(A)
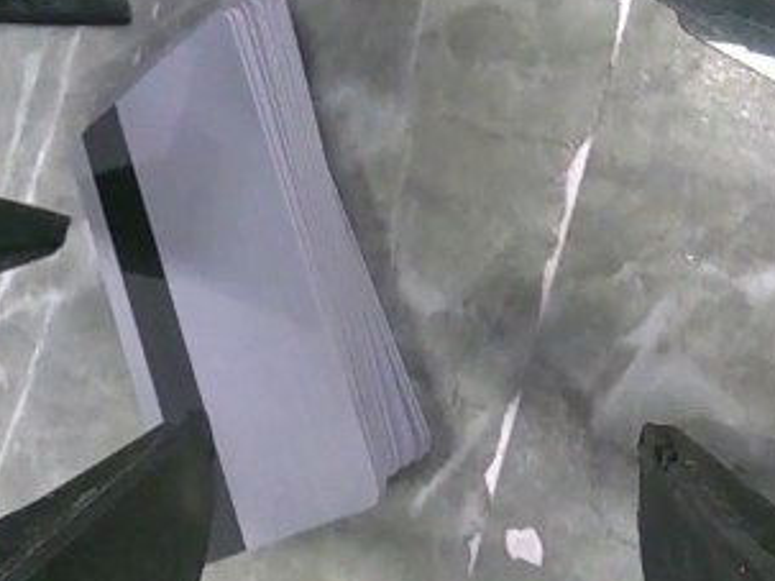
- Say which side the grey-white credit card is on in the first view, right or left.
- Left
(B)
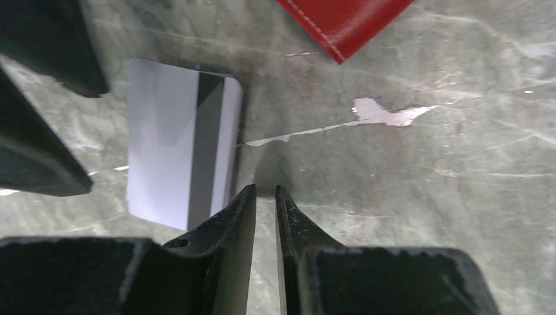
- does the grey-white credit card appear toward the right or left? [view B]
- Left
